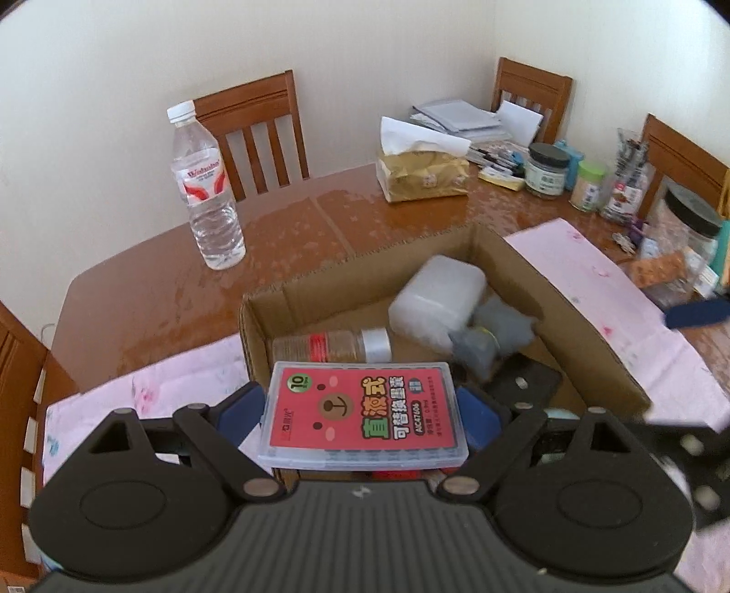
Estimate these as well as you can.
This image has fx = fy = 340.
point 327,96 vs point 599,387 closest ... point 599,387
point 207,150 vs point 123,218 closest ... point 207,150
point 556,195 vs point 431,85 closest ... point 556,195
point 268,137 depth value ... 1015 millimeters
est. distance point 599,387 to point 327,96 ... 1207 millimeters
